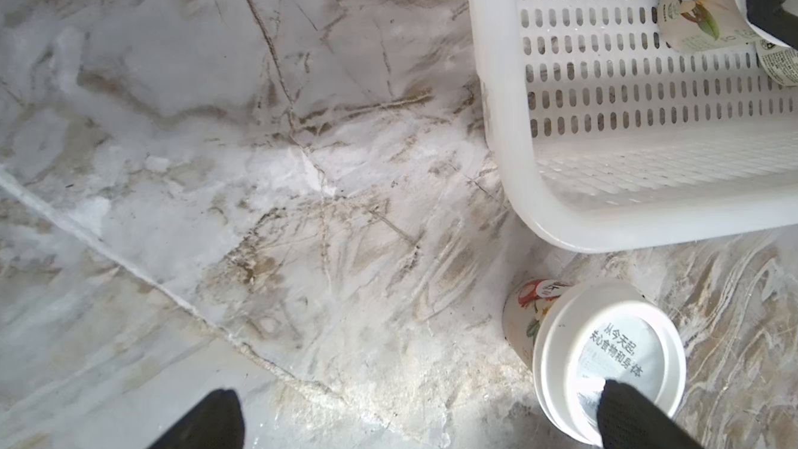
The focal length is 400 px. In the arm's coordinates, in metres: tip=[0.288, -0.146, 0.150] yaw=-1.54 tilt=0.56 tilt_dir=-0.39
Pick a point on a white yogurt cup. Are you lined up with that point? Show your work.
White yogurt cup: at (589, 335)
Where the gripper would land: (363, 280)
Offset right in the picture ≈ 0.090 m
Offset up in the picture ≈ -0.012 m
Picture right, in the arm's axes = (cos(yaw), sin(yaw)) = (cos(-1.54), sin(-1.54)) = (0.031, -1.000)
Picture up, in the arm's axes = (-sin(yaw), cos(yaw)) = (1.000, 0.031)
Move = offset right × picture right + offset up × picture up = 0.090 × (0.031, -1.000) + (-0.012) × (1.000, 0.031) = (-0.009, -0.090) m
Target = tip + move = (0.288, -0.146) + (-0.009, -0.090) = (0.279, -0.236) m
Distance to move = √((-0.009)² + (-0.090)²) = 0.090 m
Lined up (within 0.02 m)? 0.090 ≥ 0.02, so no
